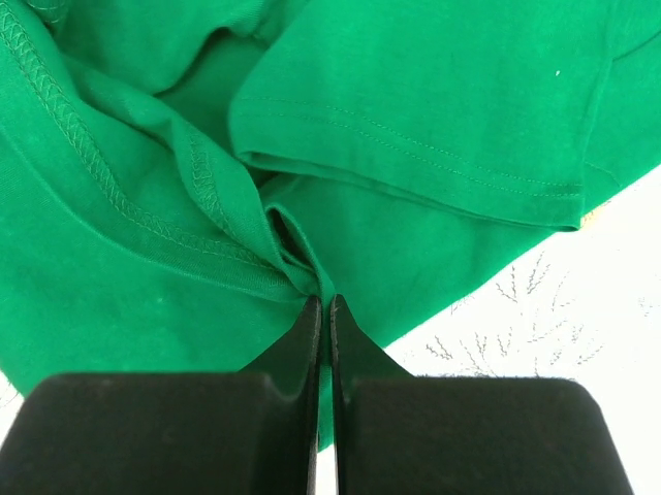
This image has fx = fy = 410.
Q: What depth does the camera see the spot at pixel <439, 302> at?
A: Seen from the camera, the spot at pixel <439, 302> lies at a depth of 7.8 in.
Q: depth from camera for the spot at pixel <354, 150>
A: Measured from the camera, the spot at pixel <354, 150> is 6.8 in away.
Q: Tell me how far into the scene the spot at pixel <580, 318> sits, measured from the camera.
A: The distance between the camera and the spot at pixel <580, 318> comes out to 8.7 in.
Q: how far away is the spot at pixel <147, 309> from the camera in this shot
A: From the viewpoint of this photo, the spot at pixel <147, 309> is 6.8 in away.
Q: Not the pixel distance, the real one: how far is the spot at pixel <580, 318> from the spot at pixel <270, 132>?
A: From the spot at pixel <580, 318> to the spot at pixel <270, 132> it is 7.5 in.
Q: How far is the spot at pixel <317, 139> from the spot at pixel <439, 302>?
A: The spot at pixel <317, 139> and the spot at pixel <439, 302> sit about 3.8 in from each other.
